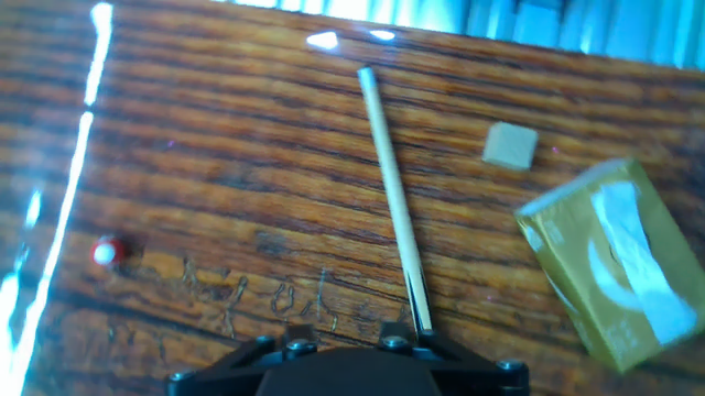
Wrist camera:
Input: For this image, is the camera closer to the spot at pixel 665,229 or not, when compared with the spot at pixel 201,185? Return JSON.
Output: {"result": true}
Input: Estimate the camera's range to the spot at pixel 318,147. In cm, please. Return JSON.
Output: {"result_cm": 42.5}
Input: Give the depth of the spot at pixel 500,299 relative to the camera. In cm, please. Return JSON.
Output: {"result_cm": 42.2}
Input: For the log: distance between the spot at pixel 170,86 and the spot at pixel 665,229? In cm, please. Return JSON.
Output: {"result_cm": 40.8}
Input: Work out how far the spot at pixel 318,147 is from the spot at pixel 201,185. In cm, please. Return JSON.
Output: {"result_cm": 10.6}
